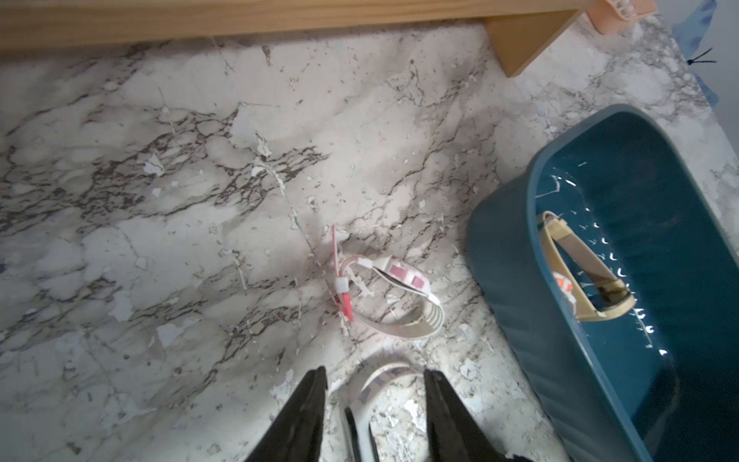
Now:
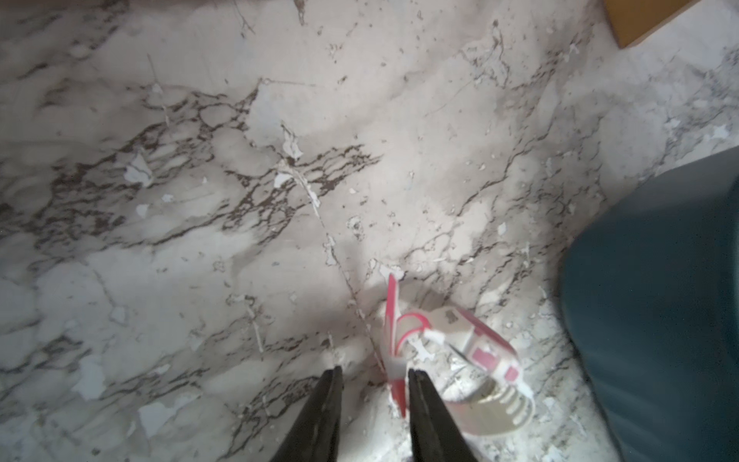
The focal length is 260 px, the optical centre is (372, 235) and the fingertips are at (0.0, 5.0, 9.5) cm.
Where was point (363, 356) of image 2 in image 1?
[320, 293]
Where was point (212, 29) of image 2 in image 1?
[204, 69]
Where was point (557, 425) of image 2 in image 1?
[470, 343]
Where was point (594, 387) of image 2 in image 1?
[496, 316]
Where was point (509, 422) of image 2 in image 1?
[430, 328]
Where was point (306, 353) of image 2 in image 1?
[278, 290]
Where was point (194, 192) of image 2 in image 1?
[193, 179]
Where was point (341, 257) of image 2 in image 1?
[302, 223]
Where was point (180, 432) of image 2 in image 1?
[187, 344]
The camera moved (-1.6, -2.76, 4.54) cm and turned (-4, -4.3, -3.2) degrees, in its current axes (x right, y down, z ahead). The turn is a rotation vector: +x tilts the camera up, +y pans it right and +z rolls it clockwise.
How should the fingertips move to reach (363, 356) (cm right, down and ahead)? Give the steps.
Match in image 1: (320, 293)
Lens distortion: small
Without the rotation = (320, 293) rotated by (4, 4.3, 3.2) degrees = (338, 271)
Parallax in y = 271 - 356 = -85 px
Pixels from centre = 271 - 235 = 36 px
Depth = (focal length * move down - pixels from centre * move ahead) / parallax = (260 * (-2.76) - 36 * 4.54) / (-85) = (-717.6 - 163.44) / (-85) = -881.04 / (-85) = 10.4 cm
Right of the camera: about -0.4 cm
Down from the camera: about 4.6 cm
Offset = (right, down, depth) - fingertips = (-0.4, 4.6, 10.4) - (0.0, 5.0, 9.5) = (-0.4, -0.4, 0.9) cm
Between the fingers? maybe
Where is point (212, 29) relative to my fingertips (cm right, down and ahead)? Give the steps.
Match in image 1: (204, 69)
Lens distortion: small
Without the rotation = (204, 69) rotated by (4, 4.3, 3.2) degrees = (233, 42)
Parallax in x = 233 - 212 = 21 px
Pixels from centre = 233 - 372 = -139 px
Depth = (focal length * move right - pixels from centre * move ahead) / parallax = (260 * (-1.6) - (-139) * 4.54) / 21 = (-416 - (-631.06)) / 21 = 215.06 / 21 = 10.2 cm
Right of the camera: about -6.3 cm
Down from the camera: about -7.6 cm
Offset = (right, down, depth) - fingertips = (-6.3, -7.6, 10.2) - (0.0, 5.0, 9.5) = (-6.3, -12.6, 0.7) cm
Between the fingers? no
